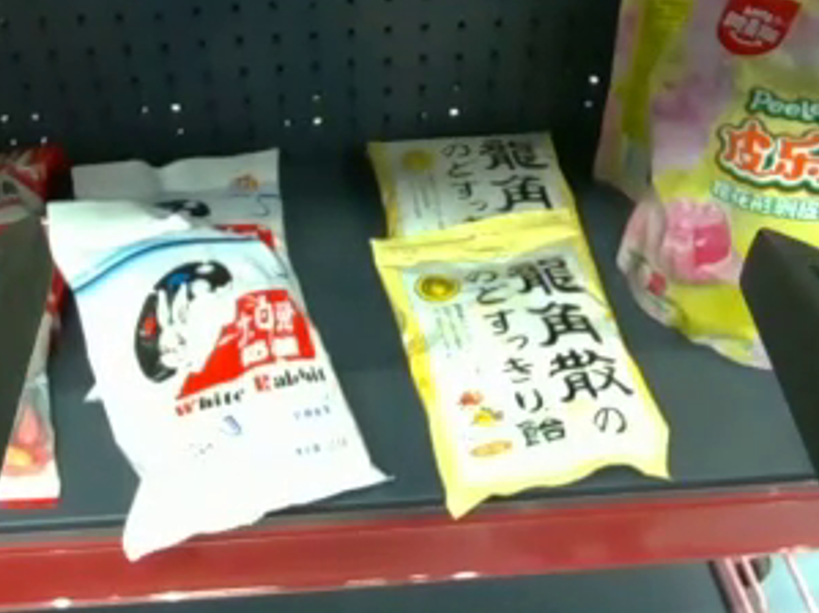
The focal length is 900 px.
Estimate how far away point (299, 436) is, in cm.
44.2
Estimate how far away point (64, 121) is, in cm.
59.3
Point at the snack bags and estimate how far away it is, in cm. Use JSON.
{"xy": [228, 362], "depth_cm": 45.6}
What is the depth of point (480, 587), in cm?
79.5
